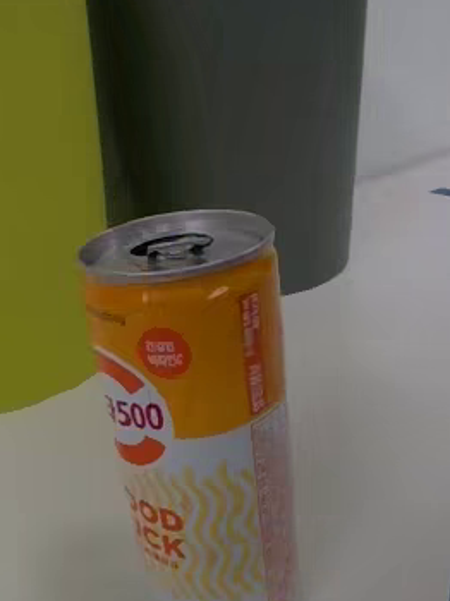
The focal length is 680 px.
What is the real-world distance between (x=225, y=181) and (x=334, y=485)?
230mm

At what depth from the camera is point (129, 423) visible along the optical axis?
0.176 meters

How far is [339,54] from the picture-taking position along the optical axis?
444 mm

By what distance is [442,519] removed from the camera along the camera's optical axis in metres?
0.254

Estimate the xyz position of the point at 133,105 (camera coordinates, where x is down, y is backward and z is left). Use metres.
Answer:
(-0.123, -0.449, 0.059)

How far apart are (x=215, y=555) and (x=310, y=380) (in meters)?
0.194

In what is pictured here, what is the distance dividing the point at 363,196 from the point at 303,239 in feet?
0.806

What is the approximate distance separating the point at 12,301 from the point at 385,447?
20.3 cm

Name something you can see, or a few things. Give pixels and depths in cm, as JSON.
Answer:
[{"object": "can", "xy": [191, 433], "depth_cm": 17.1}]

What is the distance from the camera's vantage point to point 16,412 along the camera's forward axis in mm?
374

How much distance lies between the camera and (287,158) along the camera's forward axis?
44.8cm

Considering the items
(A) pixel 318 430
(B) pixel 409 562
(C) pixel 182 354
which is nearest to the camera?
(C) pixel 182 354

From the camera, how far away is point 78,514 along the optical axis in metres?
0.283

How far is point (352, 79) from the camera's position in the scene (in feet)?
1.526

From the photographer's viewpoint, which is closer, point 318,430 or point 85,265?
point 85,265

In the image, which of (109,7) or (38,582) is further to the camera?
(109,7)

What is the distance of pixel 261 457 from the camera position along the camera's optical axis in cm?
18.2

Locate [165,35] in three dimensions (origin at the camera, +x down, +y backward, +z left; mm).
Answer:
(-151, -410, 34)
